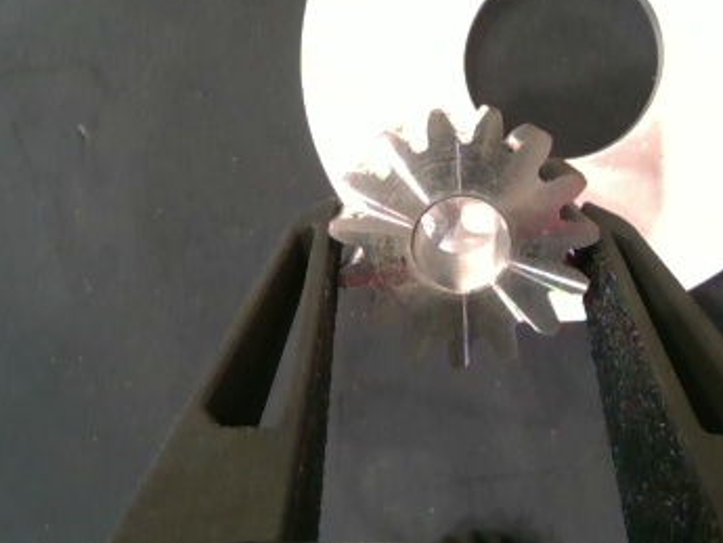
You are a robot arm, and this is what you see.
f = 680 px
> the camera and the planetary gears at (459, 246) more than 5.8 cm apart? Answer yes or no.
yes
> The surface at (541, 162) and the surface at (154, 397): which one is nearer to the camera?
the surface at (541, 162)
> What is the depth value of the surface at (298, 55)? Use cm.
18.7 cm
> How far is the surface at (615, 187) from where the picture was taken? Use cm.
17.4 cm
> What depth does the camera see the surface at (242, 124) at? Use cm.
19.4 cm
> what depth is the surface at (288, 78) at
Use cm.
18.9 cm
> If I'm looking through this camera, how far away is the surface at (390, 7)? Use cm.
17.5 cm
